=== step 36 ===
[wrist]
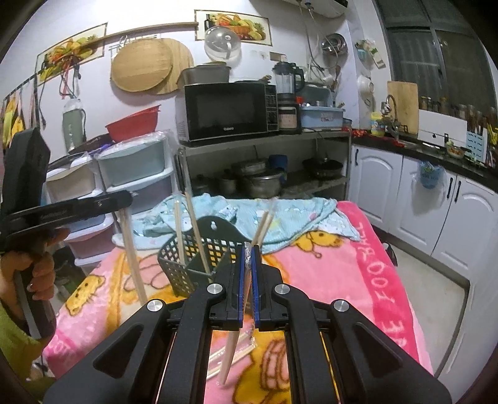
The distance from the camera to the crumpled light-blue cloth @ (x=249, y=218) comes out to 0.560 m.
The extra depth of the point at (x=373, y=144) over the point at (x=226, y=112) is 0.283 m.
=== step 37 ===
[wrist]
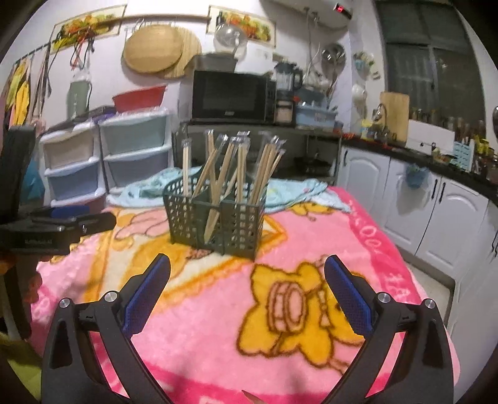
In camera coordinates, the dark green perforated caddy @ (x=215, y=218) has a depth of 0.313 m.
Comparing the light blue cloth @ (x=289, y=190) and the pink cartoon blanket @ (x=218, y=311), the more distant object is the light blue cloth.
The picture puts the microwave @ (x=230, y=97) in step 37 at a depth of 0.821 m.
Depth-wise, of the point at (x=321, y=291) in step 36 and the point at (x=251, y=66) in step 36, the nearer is the point at (x=321, y=291) in step 36.
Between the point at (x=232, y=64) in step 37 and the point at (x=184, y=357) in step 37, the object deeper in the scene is the point at (x=232, y=64) in step 37.
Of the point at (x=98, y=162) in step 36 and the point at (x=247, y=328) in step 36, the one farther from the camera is the point at (x=98, y=162) in step 36.
